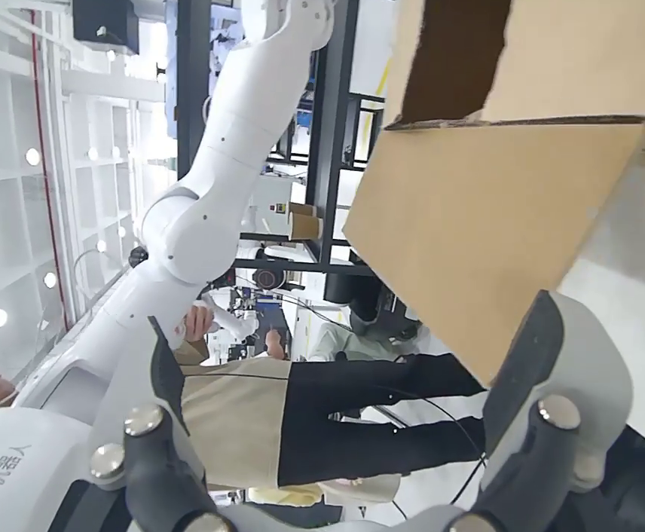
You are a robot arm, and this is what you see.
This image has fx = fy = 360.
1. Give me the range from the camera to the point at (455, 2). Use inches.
~11.5 inches
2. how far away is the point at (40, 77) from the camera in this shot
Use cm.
~406.9 centimeters
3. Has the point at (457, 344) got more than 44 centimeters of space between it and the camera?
nope
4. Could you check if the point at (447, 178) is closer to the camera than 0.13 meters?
nope
